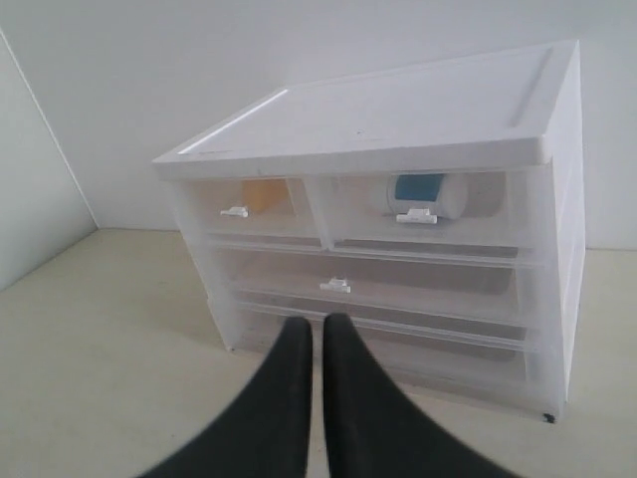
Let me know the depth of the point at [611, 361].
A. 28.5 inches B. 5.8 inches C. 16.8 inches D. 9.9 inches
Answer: C.
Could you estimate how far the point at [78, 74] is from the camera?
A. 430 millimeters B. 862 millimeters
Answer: B.
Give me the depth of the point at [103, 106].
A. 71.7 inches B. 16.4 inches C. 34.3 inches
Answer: C.
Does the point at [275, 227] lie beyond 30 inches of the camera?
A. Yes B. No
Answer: B.
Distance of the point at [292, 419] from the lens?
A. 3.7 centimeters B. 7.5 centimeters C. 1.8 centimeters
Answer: B.
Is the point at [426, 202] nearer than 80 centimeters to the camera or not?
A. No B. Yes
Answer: B.
